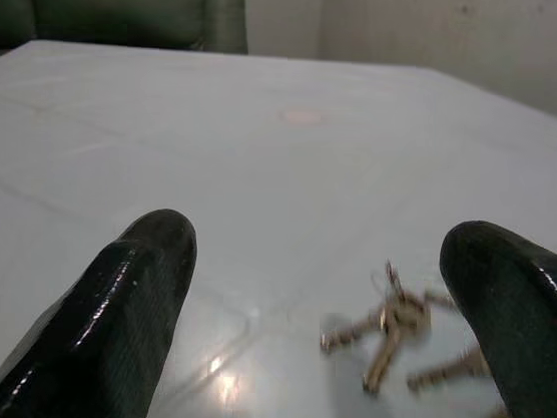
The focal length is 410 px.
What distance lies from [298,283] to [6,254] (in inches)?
5.56

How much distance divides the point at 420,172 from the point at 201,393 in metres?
0.256

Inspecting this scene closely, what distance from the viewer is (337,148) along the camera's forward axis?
14.34 inches

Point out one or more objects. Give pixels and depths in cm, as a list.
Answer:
- keys [399,326]: 17.5 cm

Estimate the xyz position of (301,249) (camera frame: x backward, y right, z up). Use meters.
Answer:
(-0.222, 0.013, -0.022)

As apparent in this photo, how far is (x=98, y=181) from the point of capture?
27.1 centimetres

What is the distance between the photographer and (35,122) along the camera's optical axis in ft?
1.183

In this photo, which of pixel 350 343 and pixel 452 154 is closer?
pixel 350 343

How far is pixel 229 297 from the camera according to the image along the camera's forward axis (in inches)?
7.30

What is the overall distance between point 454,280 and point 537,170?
0.332m

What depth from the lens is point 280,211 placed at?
25.7 cm

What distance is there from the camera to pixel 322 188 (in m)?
0.290

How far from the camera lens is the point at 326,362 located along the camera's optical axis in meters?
0.158

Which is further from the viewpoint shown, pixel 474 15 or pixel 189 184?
pixel 474 15

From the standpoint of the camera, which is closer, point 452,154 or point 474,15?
point 452,154

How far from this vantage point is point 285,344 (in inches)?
6.47

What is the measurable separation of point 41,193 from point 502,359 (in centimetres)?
25.9

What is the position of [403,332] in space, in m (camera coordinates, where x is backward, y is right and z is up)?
(-0.172, 0.053, -0.052)
